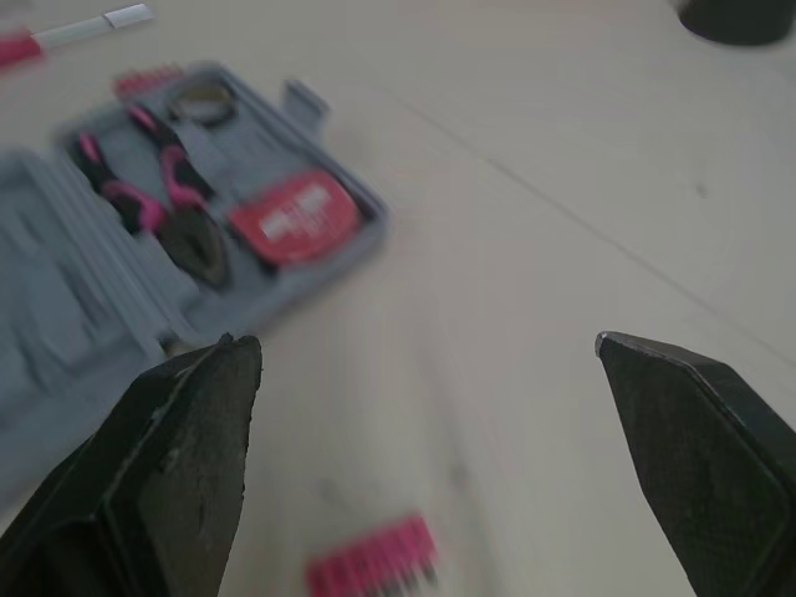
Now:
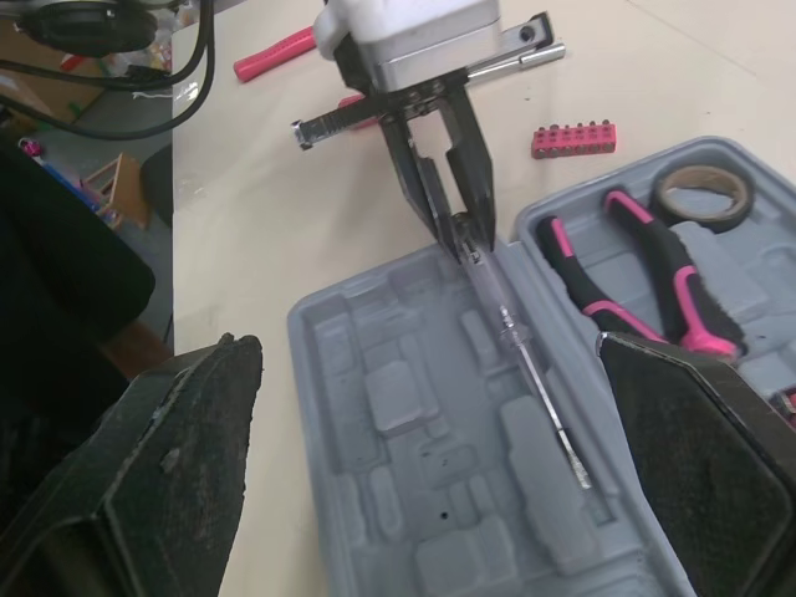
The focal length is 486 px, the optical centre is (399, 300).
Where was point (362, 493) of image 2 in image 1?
out of view
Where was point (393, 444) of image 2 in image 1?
out of view
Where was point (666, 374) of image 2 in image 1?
on the gripper
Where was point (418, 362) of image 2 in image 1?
out of view
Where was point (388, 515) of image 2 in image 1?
out of view
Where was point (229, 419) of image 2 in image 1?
on the gripper
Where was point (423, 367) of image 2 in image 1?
out of view
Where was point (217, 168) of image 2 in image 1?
out of view
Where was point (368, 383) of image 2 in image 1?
out of view
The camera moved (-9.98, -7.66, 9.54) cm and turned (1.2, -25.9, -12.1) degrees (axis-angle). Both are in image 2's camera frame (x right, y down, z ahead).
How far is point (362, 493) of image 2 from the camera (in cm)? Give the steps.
Match in image 1: out of view, so can't triangulate
Depth by eye ~ 19.6 cm
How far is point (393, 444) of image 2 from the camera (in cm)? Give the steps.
Match in image 1: out of view, so can't triangulate
Depth by eye ~ 20.6 cm
